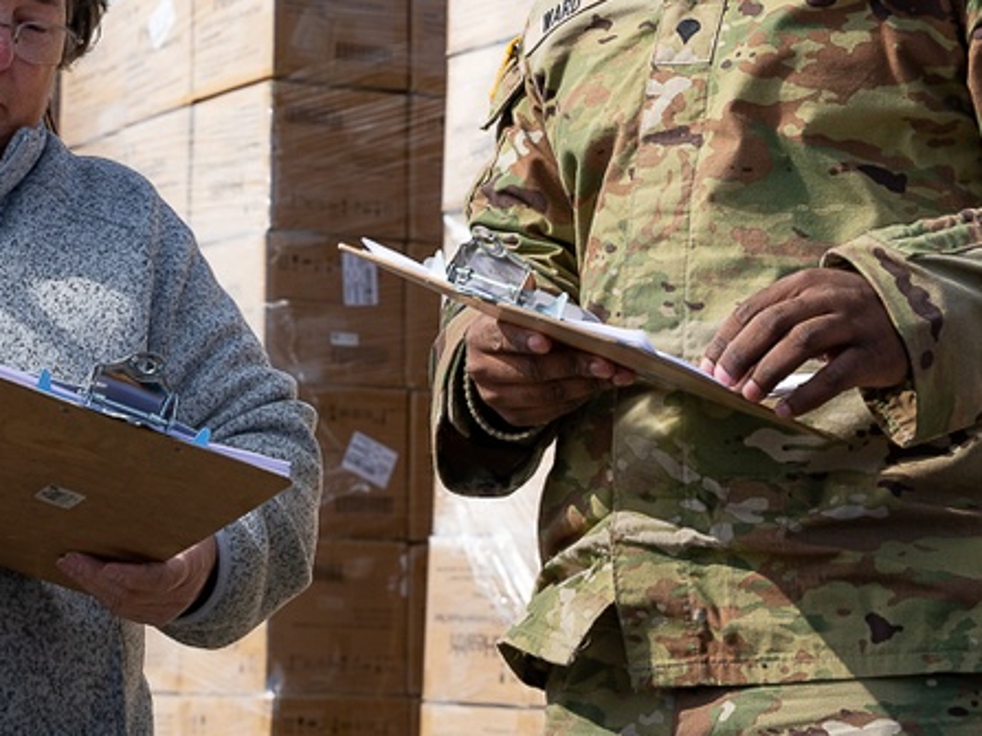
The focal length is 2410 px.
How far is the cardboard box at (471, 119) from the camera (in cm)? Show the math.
Endpoints: (480, 48), (454, 217)
True span ≈ 34.1 cm
Span in pixels = sqrt((480 - 454)^2 + (217 - 48)^2) = 171 px
Distance = focal length * true span / span in pixels = 2410 * 34.1 / 171 = 480.6 cm
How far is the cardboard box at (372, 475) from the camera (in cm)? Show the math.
Endpoints: (370, 388), (370, 540)
True span ≈ 34.6 cm
Span in pixels = 540 - 388 = 152 px
Distance = focal length * true span / span in pixels = 2410 * 34.6 / 152 = 548.6 cm
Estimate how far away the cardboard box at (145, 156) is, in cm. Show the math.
Endpoints: (73, 148), (190, 148)
True span ≈ 28.1 cm
Span in pixels = 190 - 73 = 117 px
Distance = focal length * true span / span in pixels = 2410 * 28.1 / 117 = 578.8 cm
